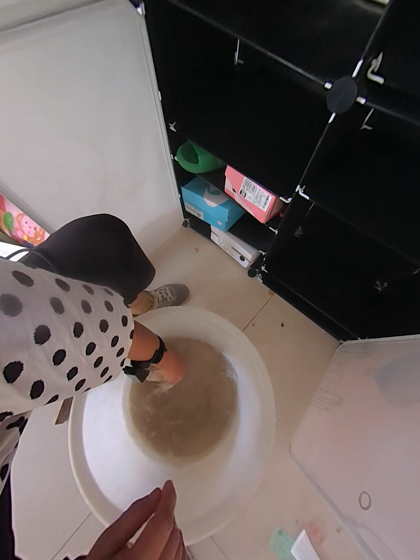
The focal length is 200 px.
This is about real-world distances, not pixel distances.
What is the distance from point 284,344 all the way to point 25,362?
69.0 centimetres

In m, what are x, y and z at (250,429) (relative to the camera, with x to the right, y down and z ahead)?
(0.115, 0.419, 0.553)

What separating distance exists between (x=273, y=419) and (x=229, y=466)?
6.65 inches

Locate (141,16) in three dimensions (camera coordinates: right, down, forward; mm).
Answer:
(-122, -469, 350)

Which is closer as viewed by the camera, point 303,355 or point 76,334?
point 76,334

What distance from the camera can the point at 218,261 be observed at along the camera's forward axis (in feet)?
2.667

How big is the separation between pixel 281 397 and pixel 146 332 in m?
0.504

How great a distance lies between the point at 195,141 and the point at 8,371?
630 mm

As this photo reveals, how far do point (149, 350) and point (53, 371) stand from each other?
253mm

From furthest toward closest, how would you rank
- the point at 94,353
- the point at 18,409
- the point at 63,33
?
the point at 63,33 > the point at 94,353 > the point at 18,409

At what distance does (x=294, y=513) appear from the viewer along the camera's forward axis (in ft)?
1.775

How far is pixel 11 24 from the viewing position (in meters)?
0.266

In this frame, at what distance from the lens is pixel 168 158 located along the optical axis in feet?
1.894

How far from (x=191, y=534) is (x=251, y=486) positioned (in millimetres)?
157

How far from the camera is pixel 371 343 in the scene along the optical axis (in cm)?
54.2

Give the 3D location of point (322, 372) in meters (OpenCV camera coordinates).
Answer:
(0.366, 0.298, 0.637)

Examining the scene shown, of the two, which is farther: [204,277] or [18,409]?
[204,277]

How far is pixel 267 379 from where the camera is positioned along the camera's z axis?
1.759 feet

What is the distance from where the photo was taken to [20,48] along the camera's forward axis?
281 millimetres

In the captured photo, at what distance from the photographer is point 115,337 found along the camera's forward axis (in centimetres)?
28.2

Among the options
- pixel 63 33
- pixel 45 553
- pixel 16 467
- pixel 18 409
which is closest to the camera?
pixel 18 409

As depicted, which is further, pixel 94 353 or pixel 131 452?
pixel 131 452

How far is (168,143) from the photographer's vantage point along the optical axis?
1.842ft
